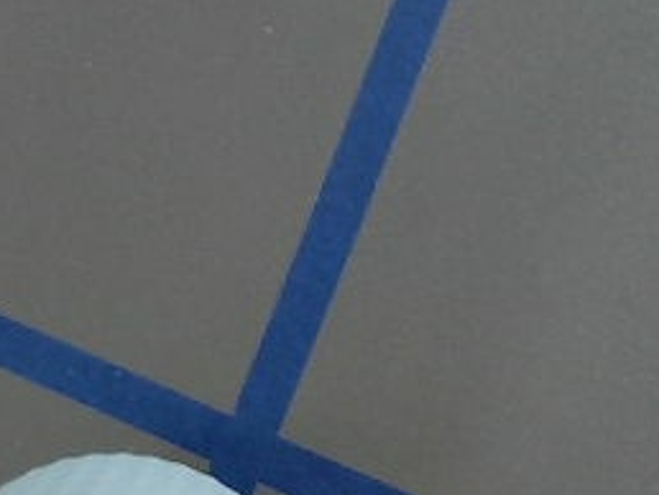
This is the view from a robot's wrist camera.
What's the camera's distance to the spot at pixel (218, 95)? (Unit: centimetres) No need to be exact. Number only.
24
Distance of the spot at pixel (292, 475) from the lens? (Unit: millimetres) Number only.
234
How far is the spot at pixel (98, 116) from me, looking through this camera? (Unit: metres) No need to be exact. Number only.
0.24
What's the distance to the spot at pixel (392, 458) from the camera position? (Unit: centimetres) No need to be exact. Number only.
23
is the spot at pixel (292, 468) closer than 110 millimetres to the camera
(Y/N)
N
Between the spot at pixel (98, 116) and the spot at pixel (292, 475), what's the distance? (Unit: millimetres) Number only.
82
